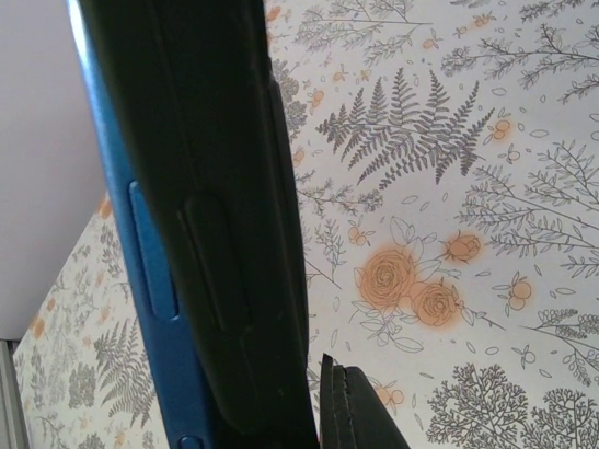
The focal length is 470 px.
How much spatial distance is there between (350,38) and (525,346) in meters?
0.307

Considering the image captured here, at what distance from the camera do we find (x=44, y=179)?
2.211 feet

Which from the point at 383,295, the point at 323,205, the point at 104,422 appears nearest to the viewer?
the point at 383,295

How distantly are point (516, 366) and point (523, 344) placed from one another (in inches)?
0.49

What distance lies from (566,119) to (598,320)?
119mm

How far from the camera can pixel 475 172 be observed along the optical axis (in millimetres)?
306

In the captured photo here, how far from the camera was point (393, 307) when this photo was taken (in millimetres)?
312

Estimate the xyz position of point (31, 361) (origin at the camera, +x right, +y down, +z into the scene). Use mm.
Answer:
(-379, 194, 658)

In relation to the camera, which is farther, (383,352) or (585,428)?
(383,352)

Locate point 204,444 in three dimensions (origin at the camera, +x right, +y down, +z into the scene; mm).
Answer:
(-13, 31, 66)

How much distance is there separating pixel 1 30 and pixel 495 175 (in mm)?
592

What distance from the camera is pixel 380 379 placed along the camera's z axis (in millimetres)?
301

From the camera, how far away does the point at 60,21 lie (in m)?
0.598

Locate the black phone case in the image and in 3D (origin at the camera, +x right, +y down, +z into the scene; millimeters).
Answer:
[212, 128], at (-7, -8, 40)

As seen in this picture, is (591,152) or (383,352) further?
(383,352)

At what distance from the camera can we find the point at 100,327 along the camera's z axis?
55.9 centimetres

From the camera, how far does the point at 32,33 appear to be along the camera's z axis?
587 mm

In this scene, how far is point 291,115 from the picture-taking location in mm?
452
